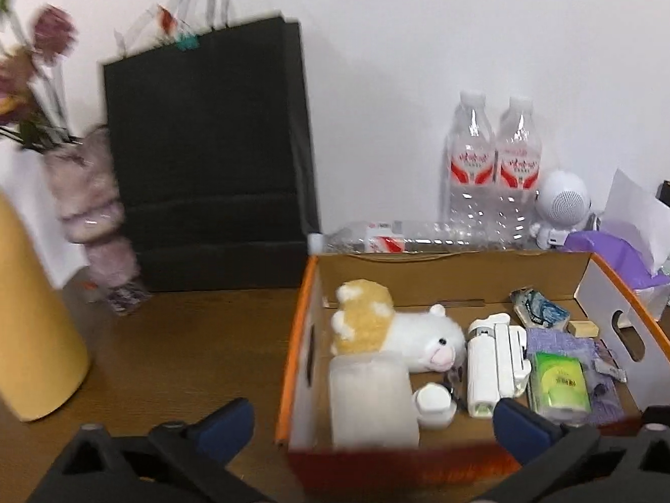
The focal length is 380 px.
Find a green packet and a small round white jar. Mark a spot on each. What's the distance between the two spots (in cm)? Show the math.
Green packet: pixel (560, 387), depth ≈ 29.3 cm
Small round white jar: pixel (432, 406), depth ≈ 28.9 cm
Gap in the image plane ≈ 11.4 cm
Depth gap = 29.3 − 28.9 = 0.4 cm
Straight-line distance = √(gap in the image plane² + depth gap²) = √(11.4² + 0.4²) = 11.4 cm
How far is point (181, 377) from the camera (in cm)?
34.3
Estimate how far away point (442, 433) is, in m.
0.293
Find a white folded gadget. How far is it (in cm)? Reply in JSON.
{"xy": [494, 369], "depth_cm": 31.1}
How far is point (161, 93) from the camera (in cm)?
30.6
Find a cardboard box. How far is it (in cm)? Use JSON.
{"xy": [636, 319], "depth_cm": 31.0}
